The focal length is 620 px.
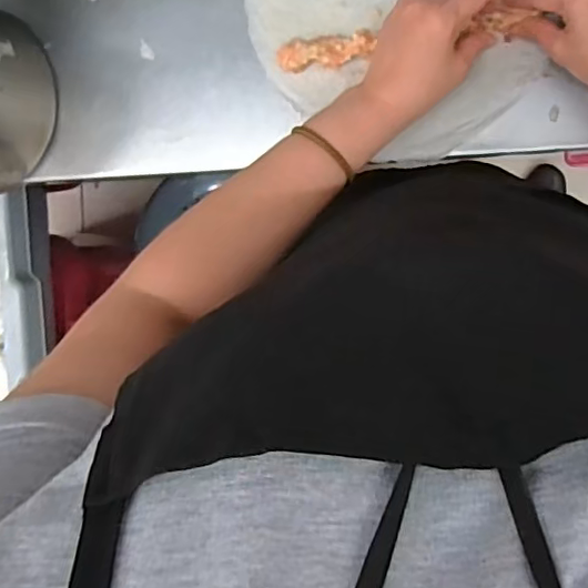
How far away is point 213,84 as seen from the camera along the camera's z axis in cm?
52.1

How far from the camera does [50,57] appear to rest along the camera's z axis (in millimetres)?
554

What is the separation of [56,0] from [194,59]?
0.136 meters

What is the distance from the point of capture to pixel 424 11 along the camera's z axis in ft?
1.301

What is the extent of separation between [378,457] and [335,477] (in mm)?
15

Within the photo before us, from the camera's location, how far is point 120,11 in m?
0.531

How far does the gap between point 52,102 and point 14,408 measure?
35.8cm

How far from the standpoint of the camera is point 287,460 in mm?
190

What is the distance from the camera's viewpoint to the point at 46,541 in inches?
7.69

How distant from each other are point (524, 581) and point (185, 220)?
0.296 meters

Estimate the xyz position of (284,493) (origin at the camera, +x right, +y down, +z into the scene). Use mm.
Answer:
(-1, 54, 185)

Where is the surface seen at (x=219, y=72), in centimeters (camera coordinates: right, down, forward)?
(-6.0, -19.2, 51.8)

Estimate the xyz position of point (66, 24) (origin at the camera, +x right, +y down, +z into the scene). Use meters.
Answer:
(-0.196, -0.241, 0.547)

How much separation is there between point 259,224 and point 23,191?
17.09 inches

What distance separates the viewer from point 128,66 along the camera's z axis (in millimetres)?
539

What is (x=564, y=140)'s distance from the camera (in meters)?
0.460

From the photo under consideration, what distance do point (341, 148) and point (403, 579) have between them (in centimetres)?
30.7

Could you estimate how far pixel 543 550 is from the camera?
16.8 cm
